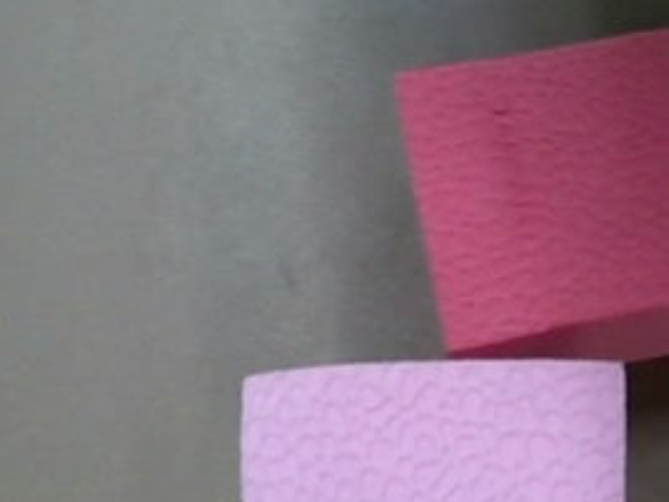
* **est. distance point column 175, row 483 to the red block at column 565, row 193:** 4.6 inches.
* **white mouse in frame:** No.
